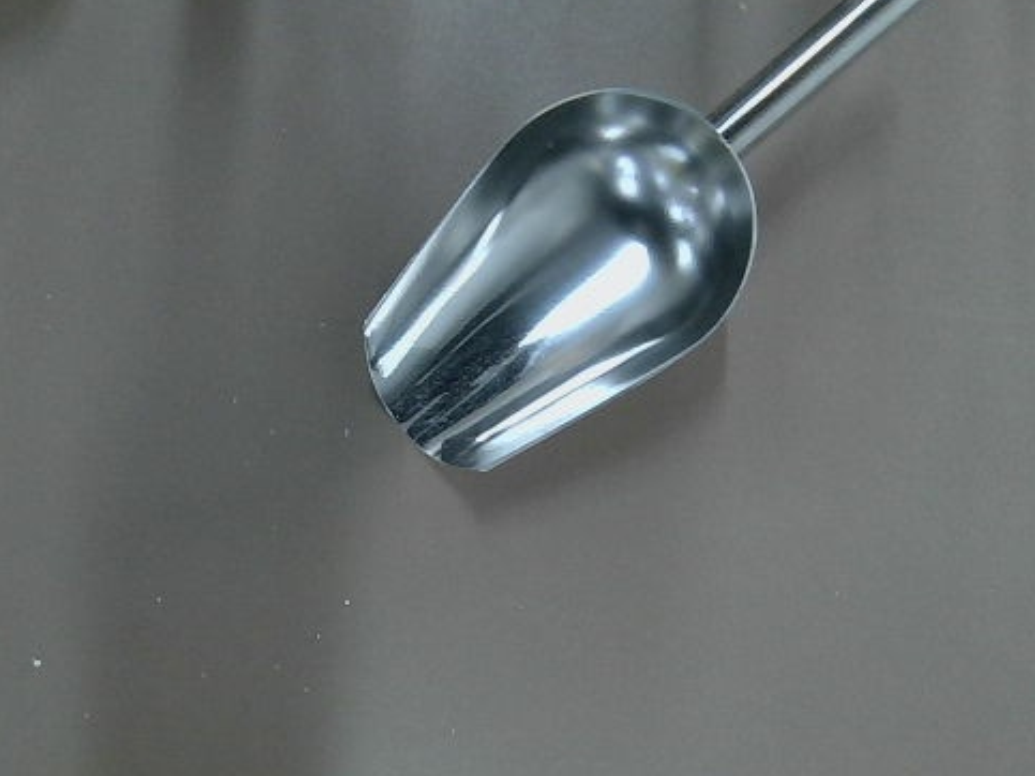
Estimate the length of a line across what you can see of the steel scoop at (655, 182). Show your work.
Actual size ≈ 8.4 cm
Edges: (571, 99), (747, 274)
Size in the image = √((747 - 571)² + (274 - 99)²) = 248 px
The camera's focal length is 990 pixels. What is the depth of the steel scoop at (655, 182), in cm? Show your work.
Distance = focal length × actual size / size in the image = 990 × 8.4 / 248 = 33.5 cm
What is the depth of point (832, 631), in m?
0.363
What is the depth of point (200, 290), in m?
0.376
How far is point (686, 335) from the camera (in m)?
0.336
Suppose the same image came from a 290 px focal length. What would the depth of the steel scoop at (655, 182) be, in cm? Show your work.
Distance = focal length × actual size / size in the image = 290 × 8.4 / 248 = 9.8 cm
